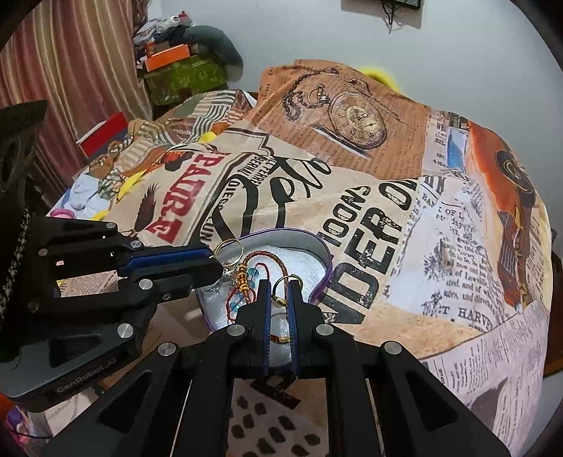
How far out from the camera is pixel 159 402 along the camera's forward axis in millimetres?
40

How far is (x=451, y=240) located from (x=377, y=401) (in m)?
0.193

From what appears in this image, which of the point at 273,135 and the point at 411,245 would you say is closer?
the point at 411,245

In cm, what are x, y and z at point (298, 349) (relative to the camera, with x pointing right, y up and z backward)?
(0.7, -4.4, -7.2)

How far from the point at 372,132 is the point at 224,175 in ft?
1.027

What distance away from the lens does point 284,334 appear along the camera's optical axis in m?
0.128

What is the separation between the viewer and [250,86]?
134.4 centimetres

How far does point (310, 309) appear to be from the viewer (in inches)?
3.67

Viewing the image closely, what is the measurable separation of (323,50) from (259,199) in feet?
4.060

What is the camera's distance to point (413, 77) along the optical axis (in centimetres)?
78.6

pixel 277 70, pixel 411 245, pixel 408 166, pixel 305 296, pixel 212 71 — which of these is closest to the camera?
pixel 305 296

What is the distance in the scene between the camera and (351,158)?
1.187 feet

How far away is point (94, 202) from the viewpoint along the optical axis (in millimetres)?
474

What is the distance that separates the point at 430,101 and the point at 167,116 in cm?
133.2

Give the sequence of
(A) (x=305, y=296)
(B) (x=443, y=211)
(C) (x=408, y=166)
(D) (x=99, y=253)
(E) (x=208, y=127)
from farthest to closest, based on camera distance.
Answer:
(E) (x=208, y=127), (C) (x=408, y=166), (B) (x=443, y=211), (A) (x=305, y=296), (D) (x=99, y=253)

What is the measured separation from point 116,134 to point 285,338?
3.816 ft

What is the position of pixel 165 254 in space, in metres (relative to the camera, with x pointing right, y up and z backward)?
(-0.064, -0.015, -0.110)

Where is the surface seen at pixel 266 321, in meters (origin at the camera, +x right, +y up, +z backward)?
(-0.006, -0.039, -0.086)

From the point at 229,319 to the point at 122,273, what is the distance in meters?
0.075

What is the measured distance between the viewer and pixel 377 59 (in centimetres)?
82.0

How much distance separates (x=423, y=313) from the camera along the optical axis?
139 mm

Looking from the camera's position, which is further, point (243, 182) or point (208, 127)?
point (208, 127)

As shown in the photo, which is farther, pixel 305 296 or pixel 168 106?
pixel 168 106
